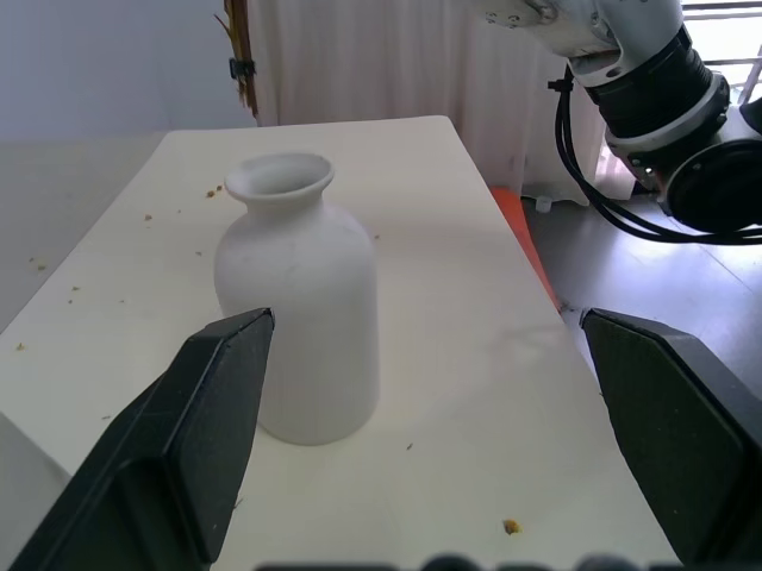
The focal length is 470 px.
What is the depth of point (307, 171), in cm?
20.9
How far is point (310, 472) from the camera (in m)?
0.235
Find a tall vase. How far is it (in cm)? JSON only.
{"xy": [294, 256], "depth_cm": 19.5}
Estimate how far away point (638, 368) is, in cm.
8.2
